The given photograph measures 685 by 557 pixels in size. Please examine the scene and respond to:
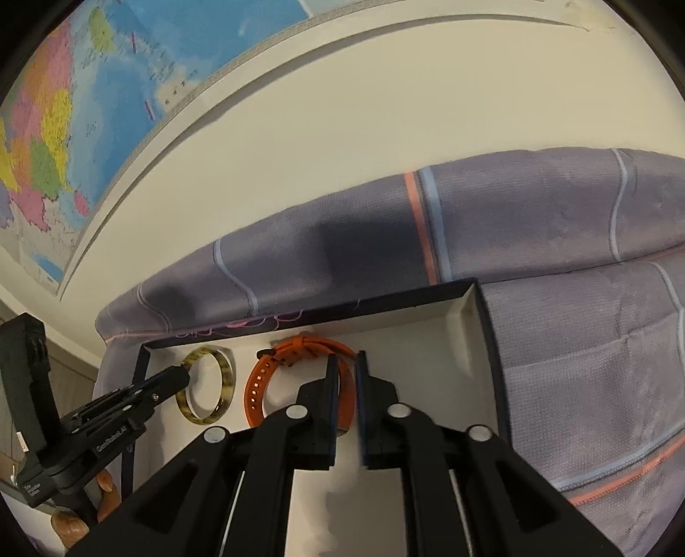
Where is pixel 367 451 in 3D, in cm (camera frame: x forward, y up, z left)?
(6.7, -4.5, -0.7)

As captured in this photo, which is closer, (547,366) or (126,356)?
(547,366)

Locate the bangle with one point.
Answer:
(227, 377)

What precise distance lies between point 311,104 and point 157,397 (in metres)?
0.22

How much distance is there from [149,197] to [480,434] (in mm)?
268

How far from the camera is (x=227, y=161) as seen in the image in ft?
0.49

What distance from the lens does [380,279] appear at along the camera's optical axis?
19.7cm

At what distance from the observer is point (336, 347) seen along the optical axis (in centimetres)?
13.8

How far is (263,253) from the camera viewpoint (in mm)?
195

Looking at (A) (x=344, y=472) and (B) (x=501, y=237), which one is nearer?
(A) (x=344, y=472)

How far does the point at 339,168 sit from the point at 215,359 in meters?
0.17

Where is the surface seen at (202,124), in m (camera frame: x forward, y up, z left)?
(0.124, 0.111, 0.091)

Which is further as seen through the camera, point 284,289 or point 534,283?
point 284,289

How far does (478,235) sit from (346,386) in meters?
0.13

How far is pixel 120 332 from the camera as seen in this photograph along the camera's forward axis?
0.36 metres

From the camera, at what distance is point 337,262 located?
19.1 centimetres

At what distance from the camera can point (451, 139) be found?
0.13 m

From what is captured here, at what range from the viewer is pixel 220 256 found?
20.7cm
